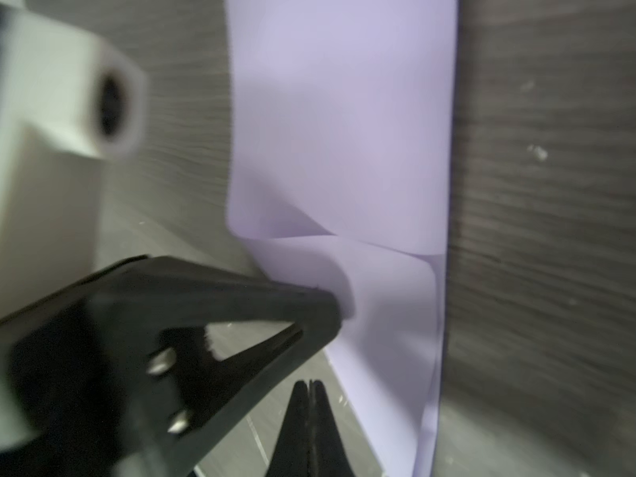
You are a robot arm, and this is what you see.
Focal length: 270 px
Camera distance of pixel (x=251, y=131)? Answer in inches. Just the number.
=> 4.7
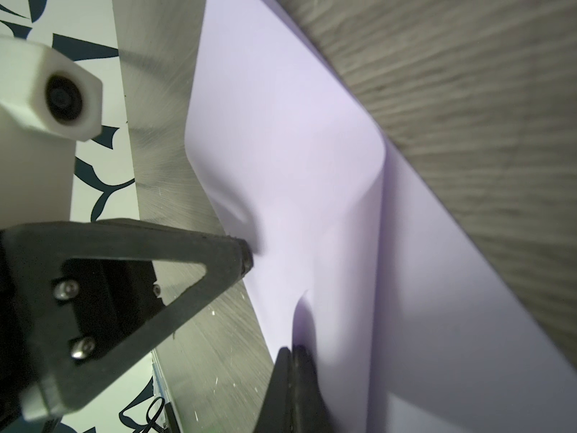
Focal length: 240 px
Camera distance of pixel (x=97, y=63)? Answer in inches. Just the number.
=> 19.1
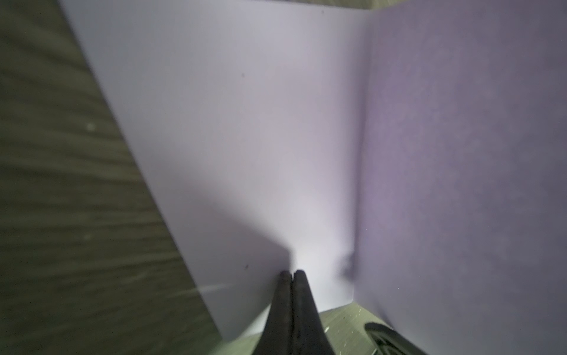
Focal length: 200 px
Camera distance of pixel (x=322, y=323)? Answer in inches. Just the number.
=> 5.5
